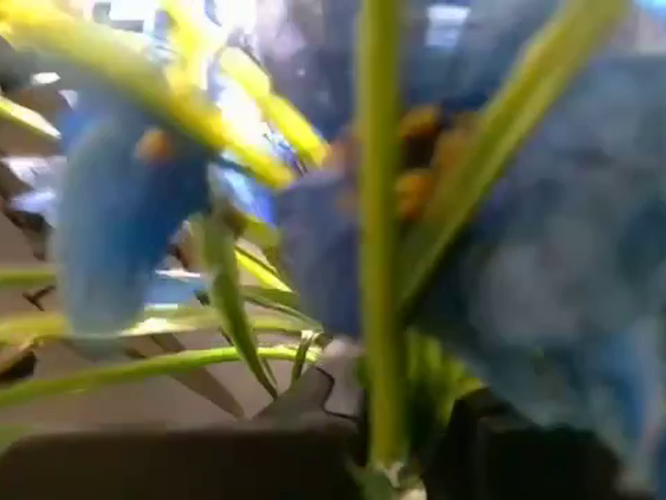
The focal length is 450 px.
Is pixel x=27, y=311 farther from the camera than pixel x=457, y=406, or is it the other way around? Tell me briefly.
Checking pixel x=27, y=311 against pixel x=457, y=406, the farther from the camera turns out to be pixel x=27, y=311.

Tell me the distance from the viewpoint to pixel x=494, y=474. Report lengths in millimetres. Tell me briefly.
The estimated depth of pixel x=494, y=474 from the camera is 53 millimetres.

Give an estimate of the distance between pixel x=494, y=474 and pixel x=305, y=385. Report lengths in millimetres. Tell me briefly.
A string stretched from pixel x=494, y=474 to pixel x=305, y=385 would measure 29 millimetres.

What distance separates pixel x=305, y=385 from the camera? Report lengths in millimetres. Tell me briefly.
The camera is separated from pixel x=305, y=385 by 68 millimetres.

Pixel x=446, y=420 is how far from the camera? Report lengths in millimetres. Tell me briefly.
The z-distance from the camera to pixel x=446, y=420 is 69 millimetres.

In this picture, how far from the camera is pixel x=365, y=400? Report lengths in millimetres. Tell me briefly.
Along the camera's viewing axis, pixel x=365, y=400 is 64 millimetres out.

